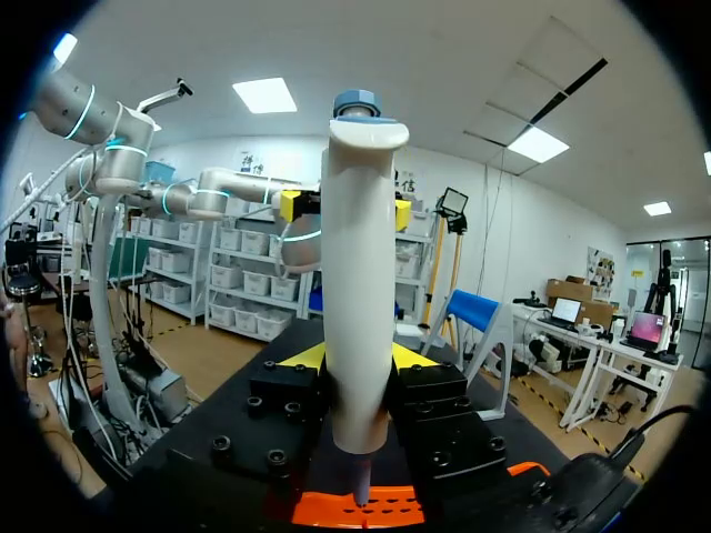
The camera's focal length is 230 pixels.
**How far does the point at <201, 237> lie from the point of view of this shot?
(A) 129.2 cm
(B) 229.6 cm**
B

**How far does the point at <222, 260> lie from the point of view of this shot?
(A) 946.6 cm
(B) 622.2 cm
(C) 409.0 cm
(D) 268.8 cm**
D

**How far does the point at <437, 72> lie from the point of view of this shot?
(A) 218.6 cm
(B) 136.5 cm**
B

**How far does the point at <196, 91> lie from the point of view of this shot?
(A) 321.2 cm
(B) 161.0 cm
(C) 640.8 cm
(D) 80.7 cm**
B

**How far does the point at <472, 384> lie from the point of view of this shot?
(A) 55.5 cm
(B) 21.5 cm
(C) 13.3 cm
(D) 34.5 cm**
A

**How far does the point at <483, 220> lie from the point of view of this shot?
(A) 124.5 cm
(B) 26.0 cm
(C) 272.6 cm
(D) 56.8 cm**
C

